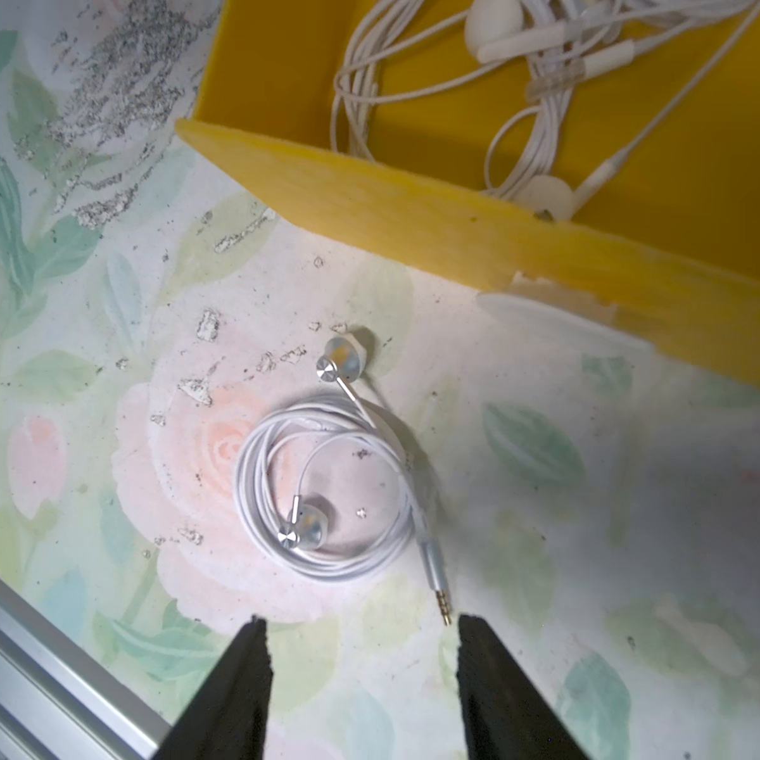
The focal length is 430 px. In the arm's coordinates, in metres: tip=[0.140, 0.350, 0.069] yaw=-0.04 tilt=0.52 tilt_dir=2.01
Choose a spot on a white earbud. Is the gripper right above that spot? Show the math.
White earbud: at (500, 27)
Where the gripper would land: (396, 546)
Offset right in the image ≈ 0.032 m
Offset up in the image ≈ 0.146 m
Image right, in the arm's axes = (cos(yaw), sin(yaw)) = (cos(-0.04), sin(-0.04)) = (0.999, -0.040)
Image up, in the arm's axes = (-sin(yaw), cos(yaw)) = (0.040, 0.999)
Move = offset right * image right + offset up * image up = 0.032 * (0.999, -0.040) + 0.146 * (0.040, 0.999) = (0.038, 0.145) m
Goal = tip + move = (0.140, 0.350) + (0.038, 0.145) = (0.178, 0.495) m
Distance to move = sqrt(0.038^2 + 0.145^2) = 0.150 m
Lined up (within 0.02 m)? 0.150 >= 0.02, so no
